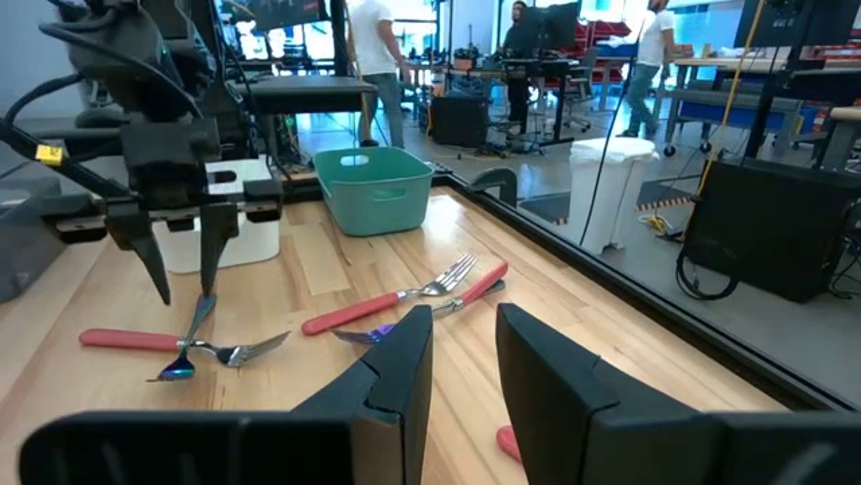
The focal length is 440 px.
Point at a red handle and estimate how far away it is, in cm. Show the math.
Position in the image: (337, 318)
Edges: (302, 330), (398, 298)
Size in pixels = sqrt((398 - 302)^2 + (330 - 298)^2) = 101 px
Real size: about 9.5 cm
Depth = focal length * real size / size in pixels = 440 * 9.5 / 101 = 41.4 cm
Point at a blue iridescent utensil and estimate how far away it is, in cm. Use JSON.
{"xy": [178, 371], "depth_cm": 33.0}
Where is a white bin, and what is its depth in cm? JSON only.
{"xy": [256, 247], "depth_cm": 51.1}
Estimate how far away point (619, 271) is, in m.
0.473
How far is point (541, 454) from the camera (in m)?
0.076
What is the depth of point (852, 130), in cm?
199.1
